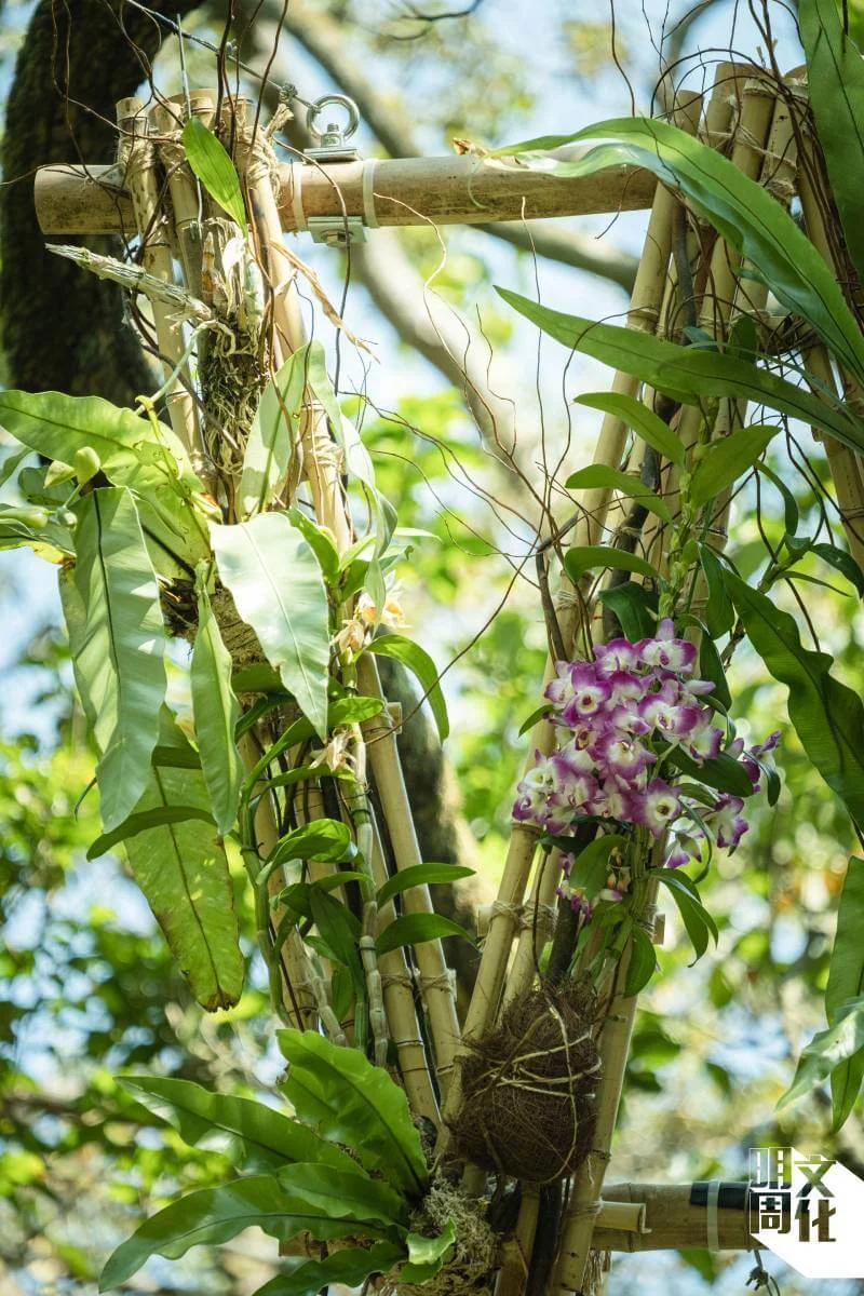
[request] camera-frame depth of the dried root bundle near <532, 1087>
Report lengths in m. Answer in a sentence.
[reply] From where the picture was taken, the dried root bundle near <532, 1087> is about 1.54 m away.
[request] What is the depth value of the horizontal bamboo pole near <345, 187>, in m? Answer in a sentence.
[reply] The picture puts the horizontal bamboo pole near <345, 187> at a depth of 1.79 m.
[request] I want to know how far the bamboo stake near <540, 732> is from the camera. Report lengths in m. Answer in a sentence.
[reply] Looking through the camera, the bamboo stake near <540, 732> is about 1.68 m away.
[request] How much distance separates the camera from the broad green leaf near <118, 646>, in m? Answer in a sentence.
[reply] Along the camera's viewing axis, the broad green leaf near <118, 646> is 1.50 m out.
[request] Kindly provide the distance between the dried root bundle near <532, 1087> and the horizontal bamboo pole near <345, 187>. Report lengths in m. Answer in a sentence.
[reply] From the dried root bundle near <532, 1087> to the horizontal bamboo pole near <345, 187> it is 0.75 m.
